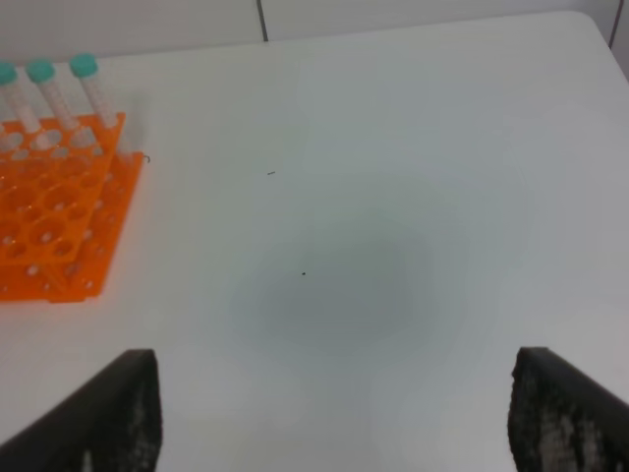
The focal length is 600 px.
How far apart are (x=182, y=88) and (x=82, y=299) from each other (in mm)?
279

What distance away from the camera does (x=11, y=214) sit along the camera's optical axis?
0.46 m

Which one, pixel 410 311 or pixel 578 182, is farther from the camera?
pixel 578 182

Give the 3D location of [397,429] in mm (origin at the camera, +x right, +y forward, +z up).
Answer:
(50, 376, -120)

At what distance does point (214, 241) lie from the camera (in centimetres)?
49.6

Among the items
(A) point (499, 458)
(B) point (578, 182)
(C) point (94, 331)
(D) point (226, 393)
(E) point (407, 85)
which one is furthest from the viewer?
(E) point (407, 85)

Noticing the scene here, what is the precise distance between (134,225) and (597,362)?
0.46 metres

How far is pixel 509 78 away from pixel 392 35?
0.478ft

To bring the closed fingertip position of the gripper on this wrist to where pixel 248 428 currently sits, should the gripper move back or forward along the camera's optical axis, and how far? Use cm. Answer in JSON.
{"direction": "forward", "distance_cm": 26.6}

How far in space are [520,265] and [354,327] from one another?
136mm

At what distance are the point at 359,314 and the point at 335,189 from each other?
5.23 inches

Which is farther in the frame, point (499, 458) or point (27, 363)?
point (27, 363)

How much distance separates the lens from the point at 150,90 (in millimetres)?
647

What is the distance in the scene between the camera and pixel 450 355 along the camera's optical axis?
1.336 ft

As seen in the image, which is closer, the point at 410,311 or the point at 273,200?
the point at 410,311

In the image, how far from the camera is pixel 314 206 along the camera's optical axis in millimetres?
512

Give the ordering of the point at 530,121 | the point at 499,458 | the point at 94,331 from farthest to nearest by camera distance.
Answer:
the point at 530,121, the point at 94,331, the point at 499,458

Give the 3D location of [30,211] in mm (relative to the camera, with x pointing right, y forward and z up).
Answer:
(-220, 466, 19)

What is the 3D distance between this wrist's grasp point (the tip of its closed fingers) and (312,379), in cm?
29.2

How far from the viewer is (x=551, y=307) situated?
0.43 meters

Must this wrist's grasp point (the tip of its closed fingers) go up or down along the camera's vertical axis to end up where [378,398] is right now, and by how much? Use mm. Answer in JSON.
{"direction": "down", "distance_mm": 76}

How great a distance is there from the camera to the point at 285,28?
0.69 metres

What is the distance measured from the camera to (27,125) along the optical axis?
1.709 feet

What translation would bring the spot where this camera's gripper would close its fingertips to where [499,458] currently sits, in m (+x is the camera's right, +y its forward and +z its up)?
(0.106, 0.239, -0.102)

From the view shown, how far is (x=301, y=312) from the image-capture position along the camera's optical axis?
17.38 inches

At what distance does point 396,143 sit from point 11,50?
0.48 metres

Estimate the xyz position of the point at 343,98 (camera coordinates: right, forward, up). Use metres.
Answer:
(0.027, 0.610, 0.140)
